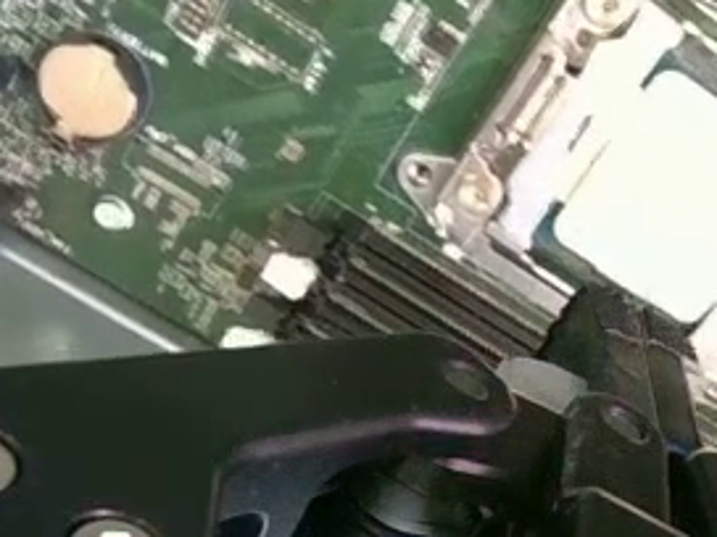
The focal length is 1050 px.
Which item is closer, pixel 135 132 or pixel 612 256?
pixel 612 256

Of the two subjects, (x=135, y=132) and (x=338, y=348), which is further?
(x=135, y=132)

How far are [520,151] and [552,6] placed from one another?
2.9cm

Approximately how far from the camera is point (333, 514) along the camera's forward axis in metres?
0.106

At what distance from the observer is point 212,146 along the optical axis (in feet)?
0.783

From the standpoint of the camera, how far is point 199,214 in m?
0.245

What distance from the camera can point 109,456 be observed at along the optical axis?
3.15 inches

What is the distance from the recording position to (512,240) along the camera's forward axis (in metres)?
0.225

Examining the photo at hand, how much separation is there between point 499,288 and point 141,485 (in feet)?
0.540

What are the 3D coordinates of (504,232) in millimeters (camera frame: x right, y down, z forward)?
(31, -7, 225)

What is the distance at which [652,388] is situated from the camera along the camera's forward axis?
13.4 centimetres

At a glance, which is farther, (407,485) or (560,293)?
(560,293)

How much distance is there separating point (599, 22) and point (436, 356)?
0.118 meters

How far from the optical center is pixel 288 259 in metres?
0.227

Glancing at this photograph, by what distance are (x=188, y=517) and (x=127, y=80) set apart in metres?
0.167

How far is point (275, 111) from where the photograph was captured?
233 mm

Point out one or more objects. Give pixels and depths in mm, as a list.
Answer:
- cpu (694,206): 213 mm

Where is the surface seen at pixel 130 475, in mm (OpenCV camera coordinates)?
(-16, 15, 79)
